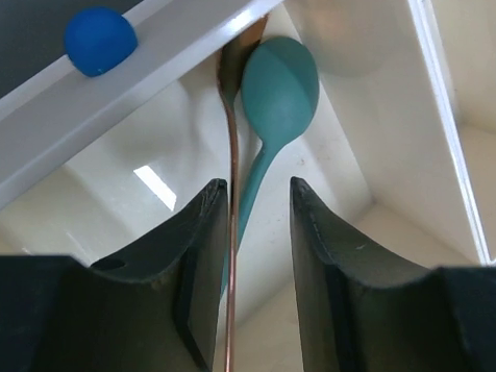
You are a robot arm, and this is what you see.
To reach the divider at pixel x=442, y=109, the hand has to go right.
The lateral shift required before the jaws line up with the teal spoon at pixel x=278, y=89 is 0.009 m to the right.
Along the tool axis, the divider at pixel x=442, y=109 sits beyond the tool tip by 0.012 m.
